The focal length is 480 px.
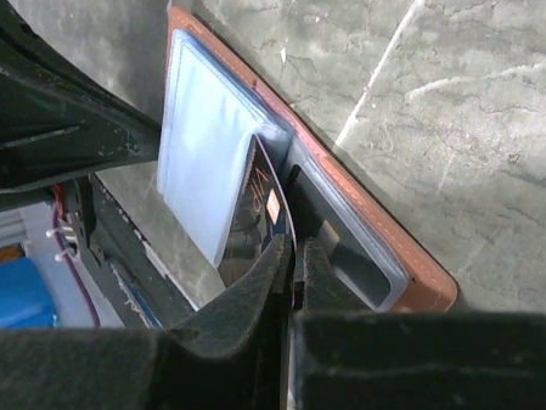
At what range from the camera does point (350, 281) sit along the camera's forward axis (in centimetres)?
14.9

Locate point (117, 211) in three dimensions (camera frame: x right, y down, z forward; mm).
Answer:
(-114, 4, 365)

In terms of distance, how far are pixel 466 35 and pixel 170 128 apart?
0.144m

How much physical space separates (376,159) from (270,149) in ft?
0.134

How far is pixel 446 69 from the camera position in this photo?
4.42 inches

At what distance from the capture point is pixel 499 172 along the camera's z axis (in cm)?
10.8

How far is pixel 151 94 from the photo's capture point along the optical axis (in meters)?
0.261

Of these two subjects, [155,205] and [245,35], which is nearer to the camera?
[245,35]

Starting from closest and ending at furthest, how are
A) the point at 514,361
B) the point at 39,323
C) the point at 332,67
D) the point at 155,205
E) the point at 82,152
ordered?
the point at 514,361 < the point at 332,67 < the point at 82,152 < the point at 155,205 < the point at 39,323

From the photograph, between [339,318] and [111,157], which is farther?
[111,157]

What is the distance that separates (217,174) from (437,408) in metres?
0.172

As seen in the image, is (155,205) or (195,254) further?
(155,205)

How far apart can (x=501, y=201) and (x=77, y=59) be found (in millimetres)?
325

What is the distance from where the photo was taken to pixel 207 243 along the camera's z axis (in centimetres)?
22.4

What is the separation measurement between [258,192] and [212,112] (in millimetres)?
38

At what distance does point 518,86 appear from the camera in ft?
0.324

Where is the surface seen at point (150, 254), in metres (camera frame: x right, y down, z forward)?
(-0.082, 0.033, 0.331)

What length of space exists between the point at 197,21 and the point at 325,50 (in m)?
0.076

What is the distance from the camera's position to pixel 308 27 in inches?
5.82

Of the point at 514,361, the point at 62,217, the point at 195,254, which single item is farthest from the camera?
the point at 62,217

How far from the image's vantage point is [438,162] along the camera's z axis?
0.399 ft

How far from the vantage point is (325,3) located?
0.458 feet

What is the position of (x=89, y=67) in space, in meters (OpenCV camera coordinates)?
(-0.125, -0.094, 0.334)
